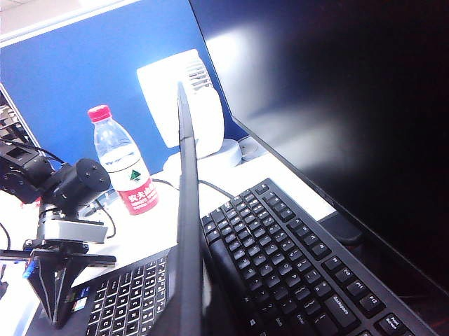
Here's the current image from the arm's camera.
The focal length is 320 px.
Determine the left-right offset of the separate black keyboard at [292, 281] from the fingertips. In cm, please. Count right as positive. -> 7.1
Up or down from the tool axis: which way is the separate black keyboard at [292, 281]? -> down
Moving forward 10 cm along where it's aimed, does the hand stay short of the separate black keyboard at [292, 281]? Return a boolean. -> True
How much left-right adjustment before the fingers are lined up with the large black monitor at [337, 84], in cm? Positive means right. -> 6.7
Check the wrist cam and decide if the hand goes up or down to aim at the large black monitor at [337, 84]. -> up
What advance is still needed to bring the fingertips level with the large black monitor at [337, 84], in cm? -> 11.4
